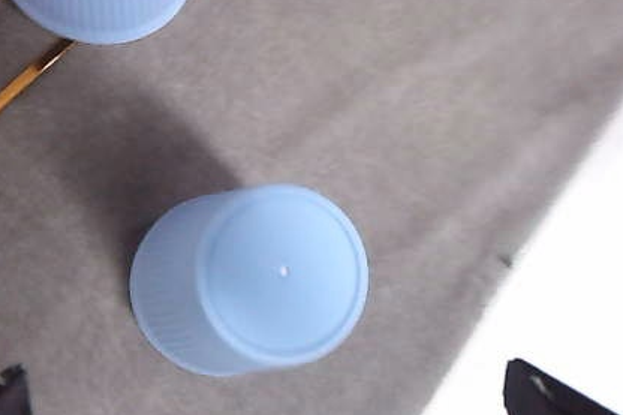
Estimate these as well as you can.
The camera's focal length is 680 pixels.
- If this scene were split into depth-ordered layers for compositing, would the layer for the stacked cups sit below the layer for the white edge strip?
- no
- Reading the image from left to right, which do you come to first, the white edge strip or the stacked cups?
- the stacked cups
- To approach the stacked cups from the side away from the white edge strip, do I come in from the left or right, in the camera view?
- left
- If a torch held at the camera lights two identical objects, which ends up lit more weakly, the stacked cups or the white edge strip?
- the white edge strip
